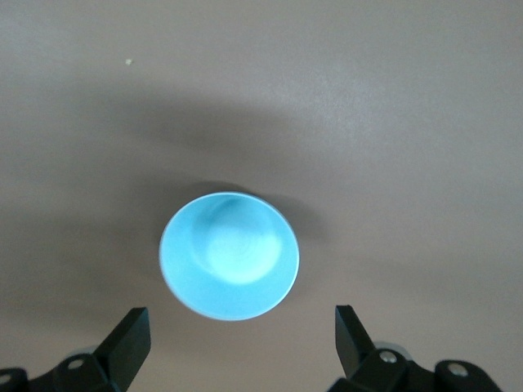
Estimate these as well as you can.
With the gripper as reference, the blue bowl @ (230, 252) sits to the left.
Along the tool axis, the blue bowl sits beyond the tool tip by 6.0 inches.
